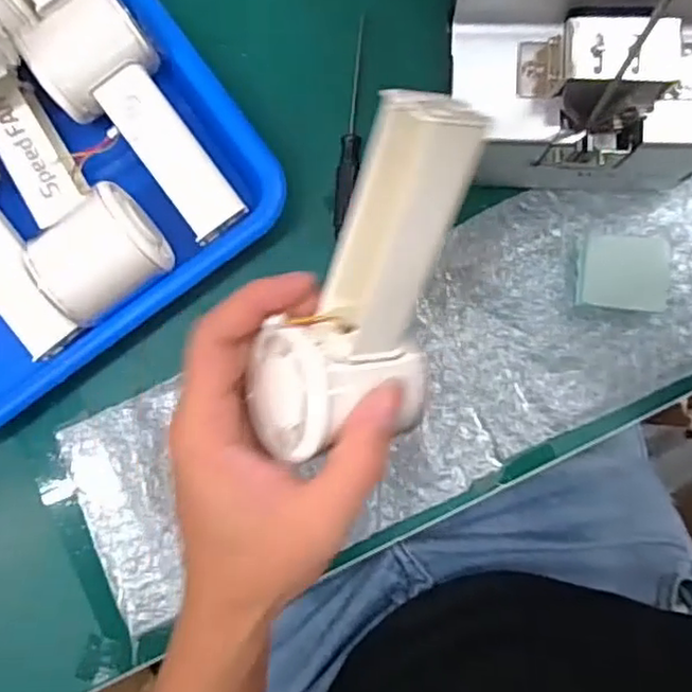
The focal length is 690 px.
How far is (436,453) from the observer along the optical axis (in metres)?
0.374

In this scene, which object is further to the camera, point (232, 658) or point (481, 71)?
point (481, 71)

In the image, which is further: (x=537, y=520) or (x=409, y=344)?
(x=537, y=520)

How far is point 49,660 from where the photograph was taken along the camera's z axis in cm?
38.1

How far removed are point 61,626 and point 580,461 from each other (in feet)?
1.202

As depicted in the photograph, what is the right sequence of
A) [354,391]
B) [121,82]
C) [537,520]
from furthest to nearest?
[537,520]
[121,82]
[354,391]

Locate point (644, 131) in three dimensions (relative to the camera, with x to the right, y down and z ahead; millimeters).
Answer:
(129, -95, 303)

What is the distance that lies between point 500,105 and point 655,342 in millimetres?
153

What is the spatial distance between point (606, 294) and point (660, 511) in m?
0.253

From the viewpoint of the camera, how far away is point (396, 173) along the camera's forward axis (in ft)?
0.780

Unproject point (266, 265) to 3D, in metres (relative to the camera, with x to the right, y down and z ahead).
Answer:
(-0.046, -0.048, 0.390)

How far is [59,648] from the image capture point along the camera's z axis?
380 millimetres

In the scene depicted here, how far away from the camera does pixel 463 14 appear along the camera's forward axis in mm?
306

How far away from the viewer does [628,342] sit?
0.371 meters

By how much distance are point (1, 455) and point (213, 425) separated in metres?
0.190

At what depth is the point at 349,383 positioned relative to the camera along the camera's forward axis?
10.55 inches

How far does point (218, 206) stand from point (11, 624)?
0.857ft

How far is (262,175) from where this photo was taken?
1.196 ft

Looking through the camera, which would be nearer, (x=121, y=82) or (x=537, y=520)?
(x=121, y=82)

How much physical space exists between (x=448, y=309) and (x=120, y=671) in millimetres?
269

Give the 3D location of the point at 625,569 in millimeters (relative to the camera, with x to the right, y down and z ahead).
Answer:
(186, 148, 487)

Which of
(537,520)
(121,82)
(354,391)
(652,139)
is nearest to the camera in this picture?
(354,391)

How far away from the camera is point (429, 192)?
23.7cm
